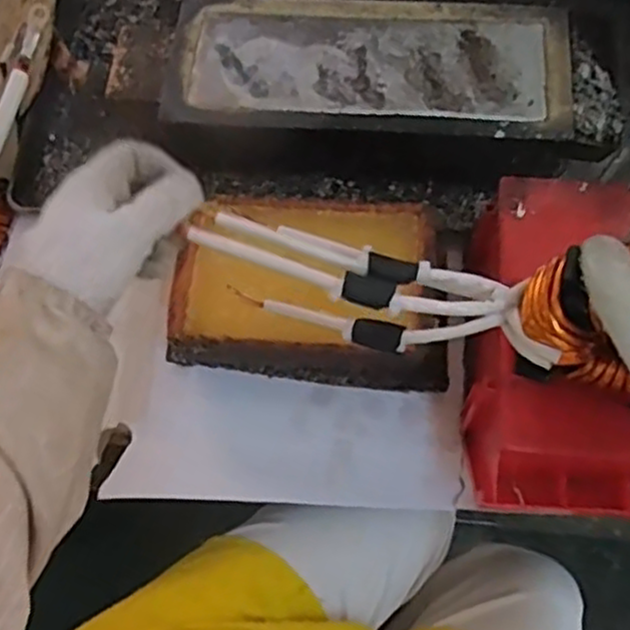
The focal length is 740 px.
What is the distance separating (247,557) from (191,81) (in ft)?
1.300

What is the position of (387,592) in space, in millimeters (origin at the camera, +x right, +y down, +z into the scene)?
(58, 223, 598)

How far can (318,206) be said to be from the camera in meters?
0.606

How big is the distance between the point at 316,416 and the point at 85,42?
0.461 m

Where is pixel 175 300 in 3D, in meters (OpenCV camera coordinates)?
(-0.107, -0.011, 0.572)

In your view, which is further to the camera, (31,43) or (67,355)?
(31,43)

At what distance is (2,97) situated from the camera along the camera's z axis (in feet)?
2.214

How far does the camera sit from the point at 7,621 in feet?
1.195

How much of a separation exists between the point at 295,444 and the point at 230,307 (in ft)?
0.392

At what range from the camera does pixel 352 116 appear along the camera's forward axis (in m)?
0.612

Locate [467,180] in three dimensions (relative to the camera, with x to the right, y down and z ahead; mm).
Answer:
(139, -123, 677)

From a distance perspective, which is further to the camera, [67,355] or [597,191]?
[597,191]

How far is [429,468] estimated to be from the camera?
0.579 meters

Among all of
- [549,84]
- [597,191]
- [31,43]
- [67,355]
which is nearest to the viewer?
[67,355]

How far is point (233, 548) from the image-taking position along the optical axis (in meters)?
0.575

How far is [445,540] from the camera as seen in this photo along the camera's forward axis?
636 mm

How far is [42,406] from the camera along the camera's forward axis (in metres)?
0.373

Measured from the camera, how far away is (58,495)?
1.278ft

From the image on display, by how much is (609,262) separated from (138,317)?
428 mm

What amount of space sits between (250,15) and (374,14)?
11.0cm

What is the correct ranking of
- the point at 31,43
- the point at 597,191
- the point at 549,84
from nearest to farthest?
the point at 597,191, the point at 549,84, the point at 31,43

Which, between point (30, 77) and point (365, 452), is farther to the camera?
point (30, 77)

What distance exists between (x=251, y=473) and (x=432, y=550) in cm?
17.1
